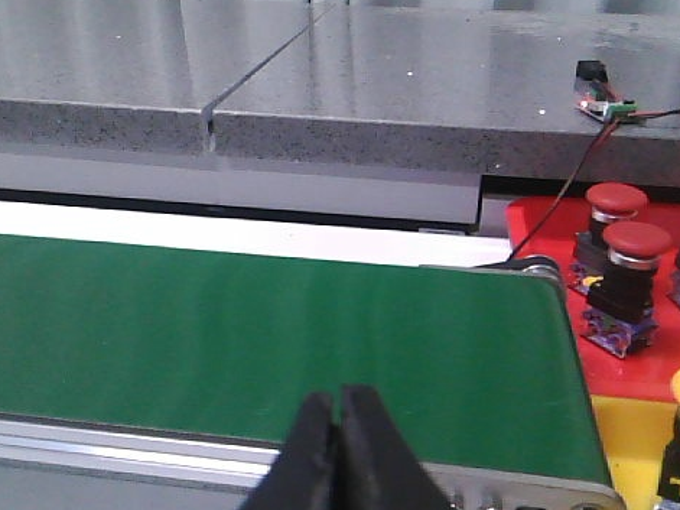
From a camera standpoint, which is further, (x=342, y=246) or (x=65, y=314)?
(x=342, y=246)

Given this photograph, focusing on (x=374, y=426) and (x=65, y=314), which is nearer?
(x=374, y=426)

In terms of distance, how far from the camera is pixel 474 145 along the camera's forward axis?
54.7 centimetres

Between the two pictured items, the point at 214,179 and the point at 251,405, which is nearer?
the point at 251,405

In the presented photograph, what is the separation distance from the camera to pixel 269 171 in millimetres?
598

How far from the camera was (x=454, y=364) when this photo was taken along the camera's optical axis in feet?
1.04

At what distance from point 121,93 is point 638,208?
0.43 m

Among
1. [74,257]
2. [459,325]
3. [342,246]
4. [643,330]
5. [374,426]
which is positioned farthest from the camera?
[342,246]

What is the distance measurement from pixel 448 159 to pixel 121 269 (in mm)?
277

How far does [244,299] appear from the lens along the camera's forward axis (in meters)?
0.36

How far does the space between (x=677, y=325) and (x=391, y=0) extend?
2.786 ft

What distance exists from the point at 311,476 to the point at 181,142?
531 mm

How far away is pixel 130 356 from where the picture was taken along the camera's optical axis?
31.8 centimetres

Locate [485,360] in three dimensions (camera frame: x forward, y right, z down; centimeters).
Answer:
(32.0, 6.5, 4.7)

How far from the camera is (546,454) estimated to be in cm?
26.8

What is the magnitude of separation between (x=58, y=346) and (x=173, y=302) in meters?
0.06

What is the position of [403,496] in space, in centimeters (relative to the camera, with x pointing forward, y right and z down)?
(8.1, 0.7, 2.7)

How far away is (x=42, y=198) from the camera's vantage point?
0.65m

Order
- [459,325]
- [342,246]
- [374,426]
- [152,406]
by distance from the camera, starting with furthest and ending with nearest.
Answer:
[342,246]
[459,325]
[152,406]
[374,426]

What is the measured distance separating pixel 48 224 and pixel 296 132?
0.23 meters

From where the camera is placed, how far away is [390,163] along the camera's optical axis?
56.6 cm

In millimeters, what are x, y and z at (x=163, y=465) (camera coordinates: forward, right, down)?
(277, -68, 82)

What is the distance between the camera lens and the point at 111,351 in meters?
0.32
